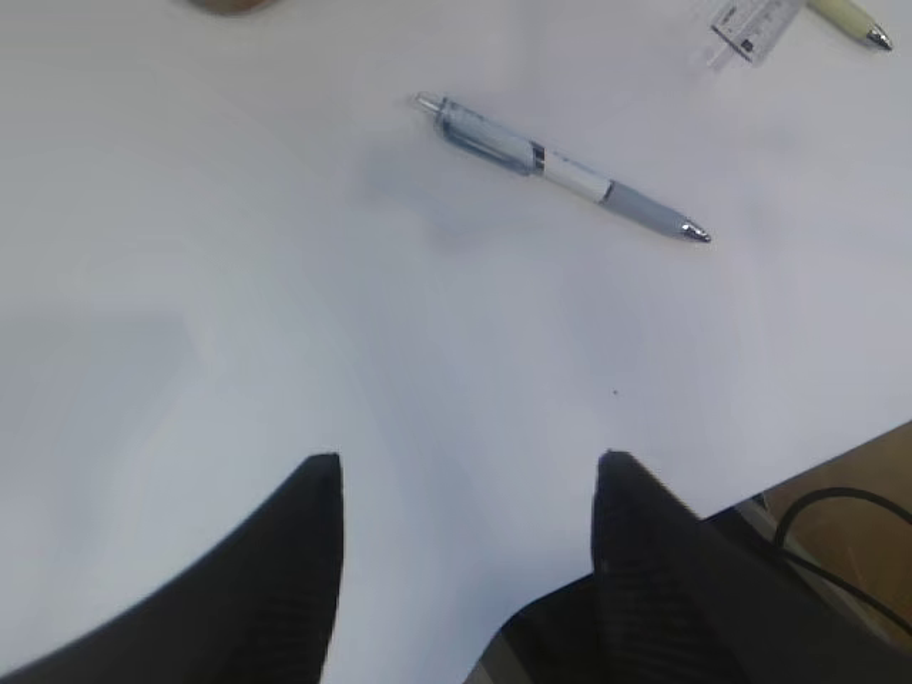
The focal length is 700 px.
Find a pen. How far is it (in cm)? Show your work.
Location: (466, 128)
Edge pixels: (417, 105), (698, 242)
Size in the image = sqrt((698 - 417)^2 + (242 - 105)^2) = 313 px
Real size ≈ 14.5 cm
Depth = focal length * real size / size in the image = 700 * 14.5 / 313 = 32.4 cm
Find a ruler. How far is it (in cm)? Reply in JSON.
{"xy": [751, 27], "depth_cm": 34.7}
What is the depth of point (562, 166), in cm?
31.8
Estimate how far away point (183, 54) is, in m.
0.297
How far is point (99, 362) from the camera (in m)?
0.283
